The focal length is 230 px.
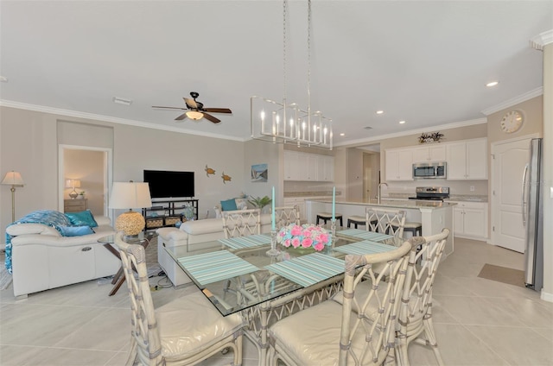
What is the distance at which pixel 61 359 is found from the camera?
5.31 ft

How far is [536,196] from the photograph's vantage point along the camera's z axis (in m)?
2.54

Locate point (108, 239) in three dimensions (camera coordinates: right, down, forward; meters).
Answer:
(-1.89, 0.64, 2.59)

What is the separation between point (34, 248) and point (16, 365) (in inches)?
51.0

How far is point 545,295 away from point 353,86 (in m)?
3.22

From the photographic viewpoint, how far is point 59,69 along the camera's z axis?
9.55 feet

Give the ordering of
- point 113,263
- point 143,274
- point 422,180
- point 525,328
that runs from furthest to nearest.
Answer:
1. point 422,180
2. point 113,263
3. point 525,328
4. point 143,274

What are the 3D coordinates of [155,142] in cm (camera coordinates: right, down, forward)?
(-296, -99, 565)

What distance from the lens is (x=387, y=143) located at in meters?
6.46

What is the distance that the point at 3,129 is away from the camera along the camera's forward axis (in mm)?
4148

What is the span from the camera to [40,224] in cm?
264

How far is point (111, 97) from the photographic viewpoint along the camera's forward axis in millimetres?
3887

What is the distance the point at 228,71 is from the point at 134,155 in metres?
3.72

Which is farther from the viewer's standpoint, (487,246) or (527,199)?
(487,246)

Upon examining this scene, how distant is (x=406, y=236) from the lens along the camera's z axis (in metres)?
3.61

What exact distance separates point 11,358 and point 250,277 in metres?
1.85

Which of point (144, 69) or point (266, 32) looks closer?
point (266, 32)

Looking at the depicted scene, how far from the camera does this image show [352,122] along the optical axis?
5223 mm

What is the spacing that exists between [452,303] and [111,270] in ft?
12.8

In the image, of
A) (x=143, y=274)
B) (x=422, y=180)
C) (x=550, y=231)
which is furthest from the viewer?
(x=422, y=180)

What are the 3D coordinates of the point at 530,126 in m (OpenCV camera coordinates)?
(4.12, -0.92, 3.73)

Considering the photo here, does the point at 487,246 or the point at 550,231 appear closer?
the point at 550,231

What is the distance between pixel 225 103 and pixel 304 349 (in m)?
3.85
